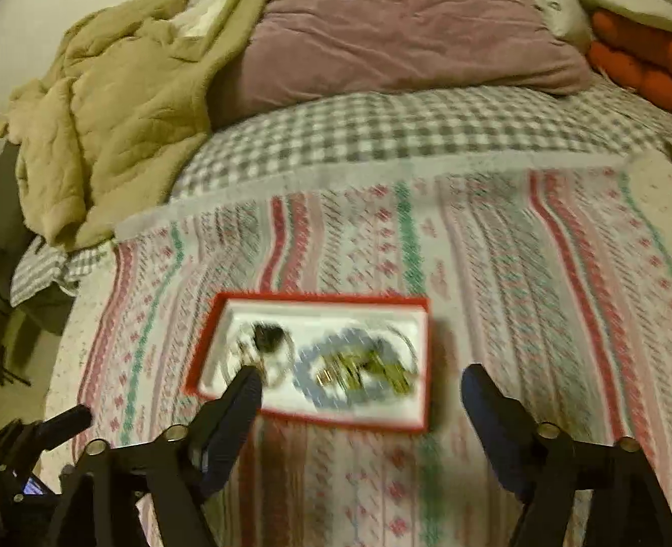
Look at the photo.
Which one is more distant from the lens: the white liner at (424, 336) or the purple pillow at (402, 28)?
The purple pillow
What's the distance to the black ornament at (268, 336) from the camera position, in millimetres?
238 millimetres
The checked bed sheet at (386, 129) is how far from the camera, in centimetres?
38.4 centimetres
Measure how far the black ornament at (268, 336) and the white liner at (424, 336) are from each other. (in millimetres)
120 millimetres
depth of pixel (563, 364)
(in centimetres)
19.7 centimetres
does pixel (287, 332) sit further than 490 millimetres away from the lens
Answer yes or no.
No
